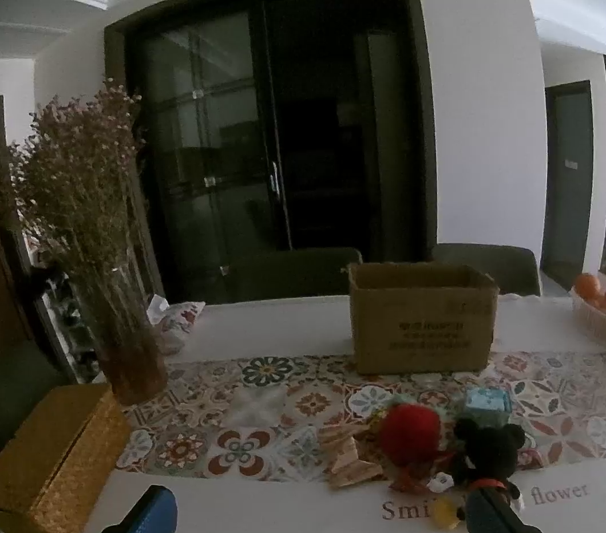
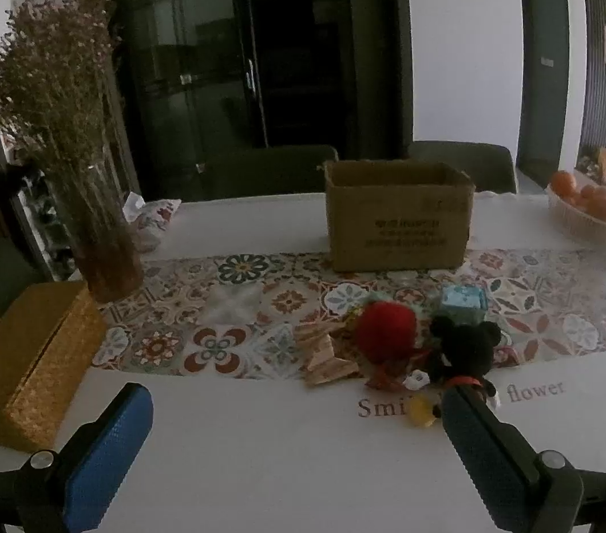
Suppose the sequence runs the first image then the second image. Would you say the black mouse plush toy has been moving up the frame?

Yes.

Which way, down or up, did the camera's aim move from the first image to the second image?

Down.

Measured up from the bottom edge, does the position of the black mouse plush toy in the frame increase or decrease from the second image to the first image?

Decrease.

